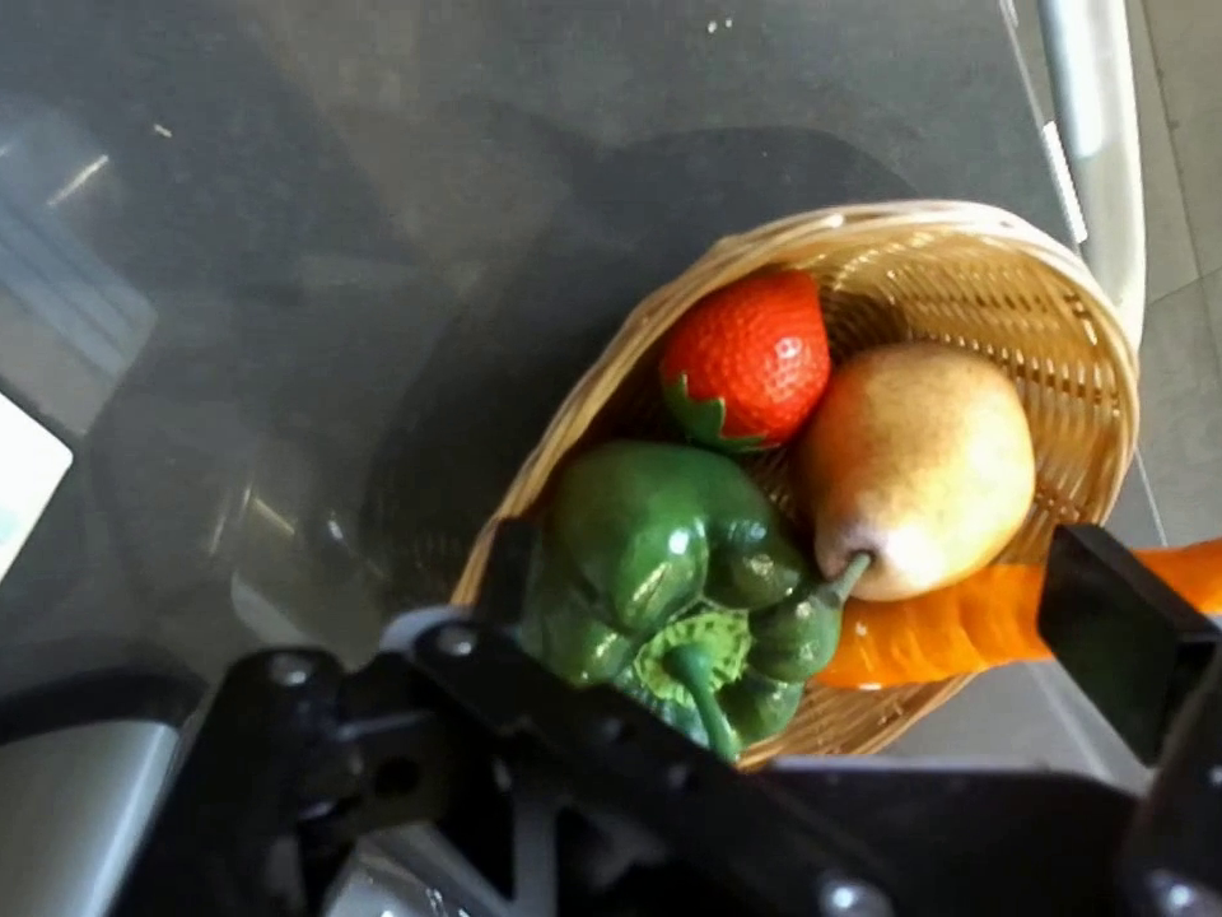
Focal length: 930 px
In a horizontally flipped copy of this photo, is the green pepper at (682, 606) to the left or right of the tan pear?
right
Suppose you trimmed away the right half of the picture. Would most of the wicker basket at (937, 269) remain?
no
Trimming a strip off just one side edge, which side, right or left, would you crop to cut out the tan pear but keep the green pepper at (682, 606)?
right
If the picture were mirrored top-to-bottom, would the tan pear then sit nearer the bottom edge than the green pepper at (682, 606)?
yes
